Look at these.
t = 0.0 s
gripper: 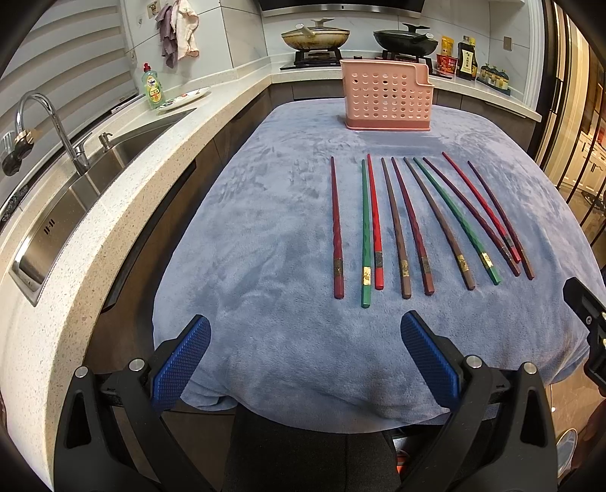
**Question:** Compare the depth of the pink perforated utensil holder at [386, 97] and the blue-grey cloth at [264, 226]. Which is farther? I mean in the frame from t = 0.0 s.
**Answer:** pink perforated utensil holder

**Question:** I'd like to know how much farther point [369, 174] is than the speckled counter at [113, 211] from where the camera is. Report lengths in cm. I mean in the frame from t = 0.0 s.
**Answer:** 9.2

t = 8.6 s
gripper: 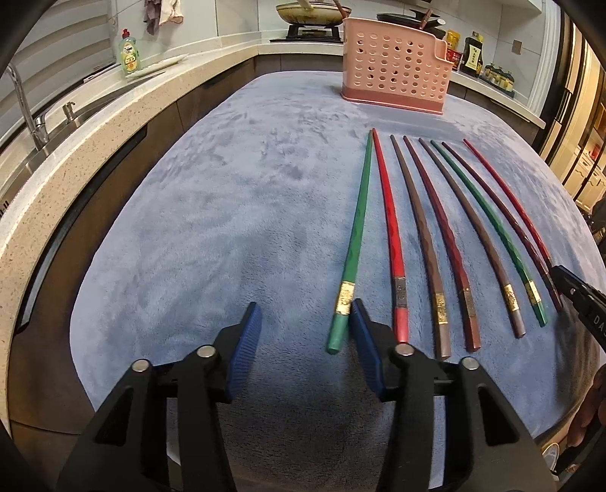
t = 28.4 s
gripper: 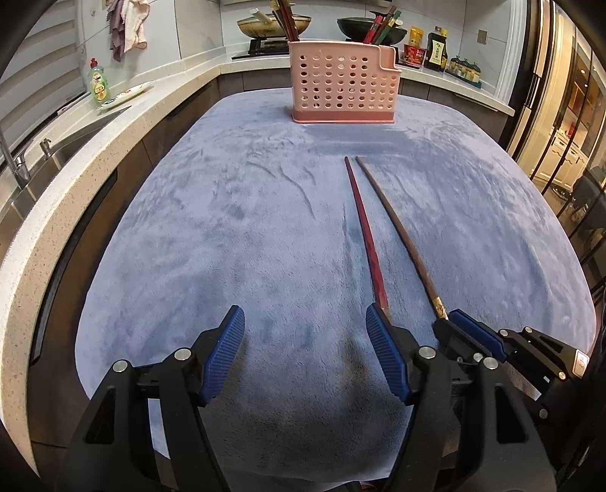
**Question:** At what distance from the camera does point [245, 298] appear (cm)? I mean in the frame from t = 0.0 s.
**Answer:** 21.1

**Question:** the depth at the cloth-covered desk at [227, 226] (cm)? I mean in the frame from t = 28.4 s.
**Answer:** 21.1

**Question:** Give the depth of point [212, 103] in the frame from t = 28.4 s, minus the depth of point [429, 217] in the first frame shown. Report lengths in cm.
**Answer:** 38.6

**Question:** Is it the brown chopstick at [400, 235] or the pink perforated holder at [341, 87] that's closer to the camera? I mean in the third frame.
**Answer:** brown chopstick

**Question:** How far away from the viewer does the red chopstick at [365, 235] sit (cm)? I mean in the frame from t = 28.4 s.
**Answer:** 20.1

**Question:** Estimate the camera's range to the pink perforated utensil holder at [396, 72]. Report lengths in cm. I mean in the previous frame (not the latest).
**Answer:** 26.5

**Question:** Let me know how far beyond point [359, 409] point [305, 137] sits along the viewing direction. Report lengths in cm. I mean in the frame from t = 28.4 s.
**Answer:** 19.8

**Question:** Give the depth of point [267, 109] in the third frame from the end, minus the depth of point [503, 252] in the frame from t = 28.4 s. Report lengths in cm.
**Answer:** 57.3

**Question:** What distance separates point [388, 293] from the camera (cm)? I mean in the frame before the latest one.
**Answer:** 12.6

